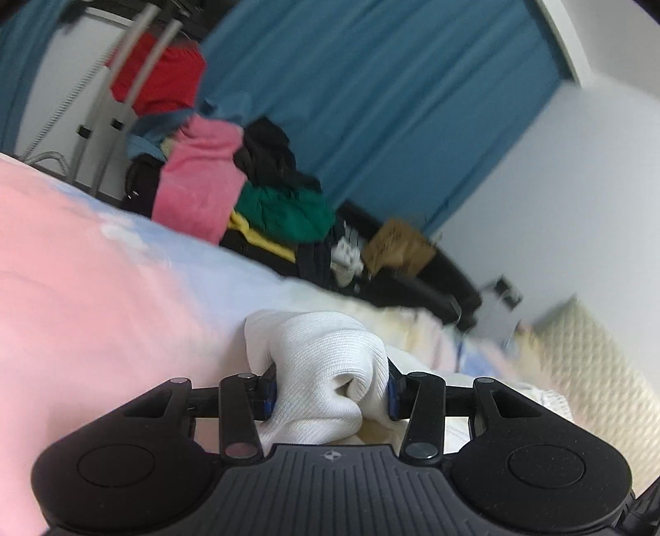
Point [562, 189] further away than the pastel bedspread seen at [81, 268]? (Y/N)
Y.
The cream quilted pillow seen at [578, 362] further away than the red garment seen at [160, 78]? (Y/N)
Y.
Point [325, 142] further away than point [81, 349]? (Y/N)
Y.
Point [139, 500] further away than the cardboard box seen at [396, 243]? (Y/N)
N.
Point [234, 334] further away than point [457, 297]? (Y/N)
N.
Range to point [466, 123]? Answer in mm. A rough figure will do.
1437 mm.
